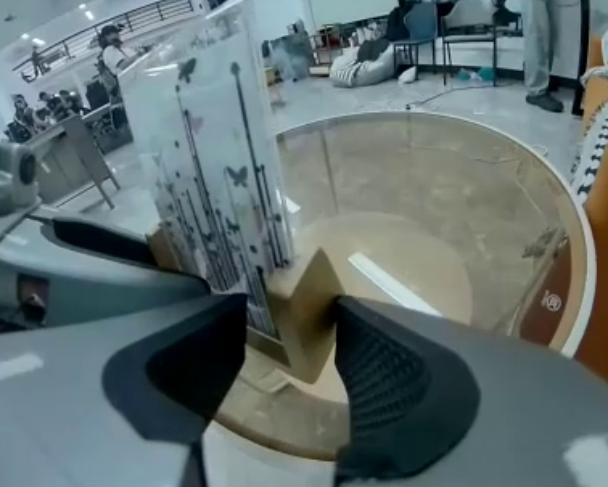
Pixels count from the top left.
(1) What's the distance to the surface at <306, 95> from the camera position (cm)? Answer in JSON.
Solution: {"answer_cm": 243}
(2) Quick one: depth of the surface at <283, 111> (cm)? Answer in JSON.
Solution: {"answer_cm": 216}
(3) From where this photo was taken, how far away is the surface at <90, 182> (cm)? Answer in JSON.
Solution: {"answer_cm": 146}
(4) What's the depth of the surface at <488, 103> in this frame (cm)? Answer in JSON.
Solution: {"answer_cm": 126}
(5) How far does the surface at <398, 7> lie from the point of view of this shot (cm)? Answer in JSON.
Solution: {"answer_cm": 184}
